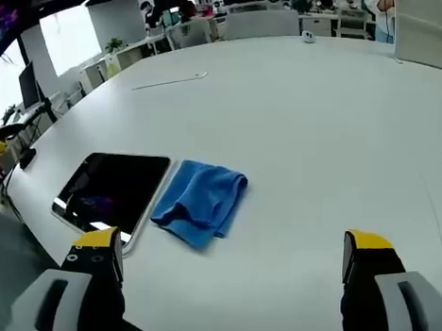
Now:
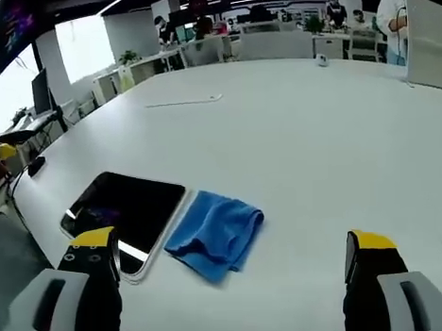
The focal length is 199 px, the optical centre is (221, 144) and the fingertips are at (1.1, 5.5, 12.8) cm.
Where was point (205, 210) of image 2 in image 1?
[188, 177]
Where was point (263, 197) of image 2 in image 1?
[249, 167]
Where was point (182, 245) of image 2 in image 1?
[166, 212]
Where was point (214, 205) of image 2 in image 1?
[198, 171]
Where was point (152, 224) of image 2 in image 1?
[139, 199]
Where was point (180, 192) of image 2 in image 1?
[166, 164]
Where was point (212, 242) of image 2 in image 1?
[196, 207]
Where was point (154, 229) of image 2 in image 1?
[141, 203]
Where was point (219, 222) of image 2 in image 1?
[203, 188]
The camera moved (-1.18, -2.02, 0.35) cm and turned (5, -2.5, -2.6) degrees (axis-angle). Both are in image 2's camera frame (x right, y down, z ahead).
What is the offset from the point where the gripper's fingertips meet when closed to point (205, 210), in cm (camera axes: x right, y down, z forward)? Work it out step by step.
In image 1: (188, 177)
Lens distortion: too large to triangulate
Depth by eye ~ 24.7 cm
Right of the camera ~ -2.1 cm
Down from the camera ~ 8.5 cm
From the fingertips = (right, down, depth) - fingertips = (-2.1, 8.5, 24.7) - (1.1, 5.5, 12.8) = (-3.2, 3.0, 11.9) cm
Between the fingers? no
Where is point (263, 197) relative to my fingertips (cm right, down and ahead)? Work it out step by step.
In image 1: (249, 167)
Lens distortion: too large to triangulate
Depth by eye ~ 25.5 cm
Right of the camera ~ 5.5 cm
Down from the camera ~ 7.1 cm
From the fingertips = (right, down, depth) - fingertips = (5.5, 7.1, 25.5) - (1.1, 5.5, 12.8) = (4.4, 1.6, 12.7) cm
Between the fingers? no
